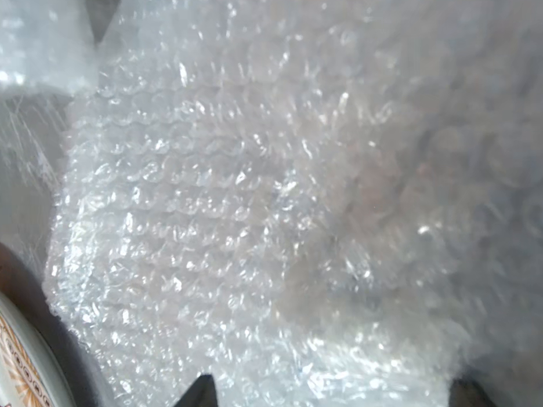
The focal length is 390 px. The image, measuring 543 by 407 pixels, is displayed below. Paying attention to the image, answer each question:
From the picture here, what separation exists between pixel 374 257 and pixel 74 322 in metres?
0.201

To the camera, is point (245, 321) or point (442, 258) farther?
point (245, 321)

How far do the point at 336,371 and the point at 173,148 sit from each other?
84mm

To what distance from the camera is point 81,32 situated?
12.2 centimetres

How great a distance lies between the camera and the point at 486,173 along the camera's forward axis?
7.4 cm

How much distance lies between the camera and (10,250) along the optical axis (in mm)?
281

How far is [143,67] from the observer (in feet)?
0.435

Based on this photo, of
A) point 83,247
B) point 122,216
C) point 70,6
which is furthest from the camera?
point 83,247

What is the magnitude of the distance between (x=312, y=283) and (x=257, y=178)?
3.3 cm

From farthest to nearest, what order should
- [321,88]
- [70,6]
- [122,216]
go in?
1. [122,216]
2. [70,6]
3. [321,88]

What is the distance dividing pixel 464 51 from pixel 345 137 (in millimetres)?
33

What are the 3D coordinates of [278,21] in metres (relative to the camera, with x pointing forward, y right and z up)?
(0.095, 0.002, 0.042)

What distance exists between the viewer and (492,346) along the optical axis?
85 mm

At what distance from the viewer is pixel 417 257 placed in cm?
9.1

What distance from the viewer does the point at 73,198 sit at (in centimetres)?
19.8

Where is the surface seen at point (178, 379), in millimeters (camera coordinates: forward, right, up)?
(182, -38, -70)

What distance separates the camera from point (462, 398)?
0.279ft

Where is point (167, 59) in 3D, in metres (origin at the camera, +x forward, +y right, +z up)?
(0.125, -0.031, 0.042)

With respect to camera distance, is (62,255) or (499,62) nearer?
(499,62)

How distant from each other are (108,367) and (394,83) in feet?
0.696

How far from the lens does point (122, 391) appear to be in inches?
8.87

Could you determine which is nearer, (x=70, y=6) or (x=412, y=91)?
(x=412, y=91)
